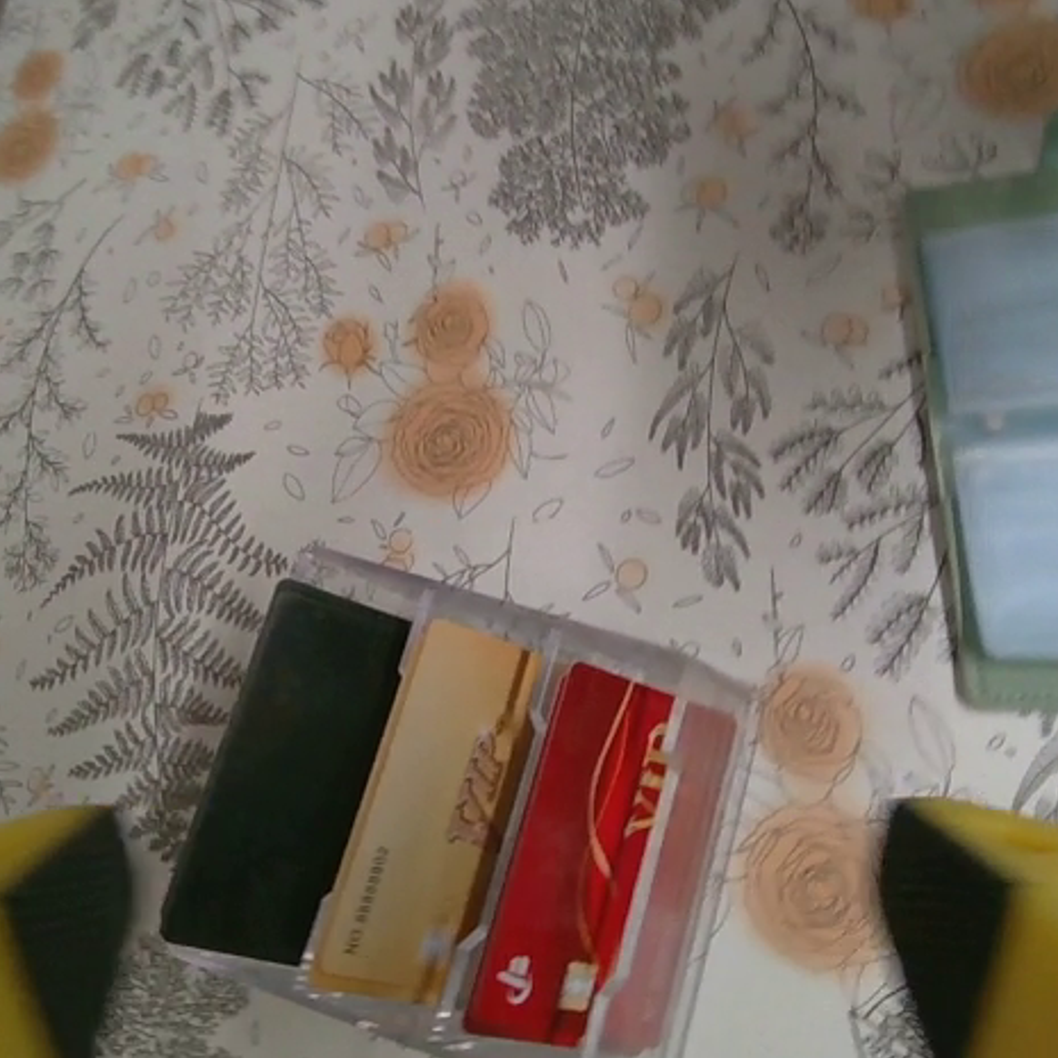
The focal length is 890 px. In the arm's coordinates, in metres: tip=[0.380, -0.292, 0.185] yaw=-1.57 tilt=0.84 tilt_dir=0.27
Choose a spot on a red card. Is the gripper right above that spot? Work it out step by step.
Red card: at (551, 904)
Going straight down, the gripper lands at: (662, 840)
Error right in the picture ≈ -0.025 m
Error up in the picture ≈ -0.014 m
Picture right, in the arm's axes = (cos(yaw), sin(yaw)) = (cos(-1.57), sin(-1.57)) = (0.001, -1.000)
Picture up, in the arm's axes = (-sin(yaw), cos(yaw)) = (1.000, 0.001)
Move = error right * picture right + error up * picture up = -0.025 * (0.001, -1.000) + (-0.014) * (1.000, 0.001) = (-0.014, 0.025) m
New position = tip + move = (0.380, -0.292) + (-0.014, 0.025) = (0.366, -0.267) m
Length of the move = sqrt((-0.014)^2 + 0.025^2) = 0.029 m
Lined up (within 0.02 m)? 0.029 >= 0.02, so no
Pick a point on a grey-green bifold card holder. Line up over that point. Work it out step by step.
Grey-green bifold card holder: at (1056, 274)
Going straight down, the gripper lands at: (662, 840)
Error right in the picture ≈ 0.123 m
Error up in the picture ≈ 0.153 m
Picture right, in the arm's axes = (cos(yaw), sin(yaw)) = (cos(-1.57), sin(-1.57)) = (0.001, -1.000)
Picture up, in the arm's axes = (-sin(yaw), cos(yaw)) = (1.000, 0.001)
Move = error right * picture right + error up * picture up = 0.123 * (0.001, -1.000) + 0.153 * (1.000, 0.001) = (0.153, -0.123) m
New position = tip + move = (0.380, -0.292) + (0.153, -0.123) = (0.533, -0.415) m
Length of the move = sqrt(0.153^2 + (-0.123)^2) = 0.196 m
Lined up already (within 0.02 m)? 0.196 >= 0.02, so no
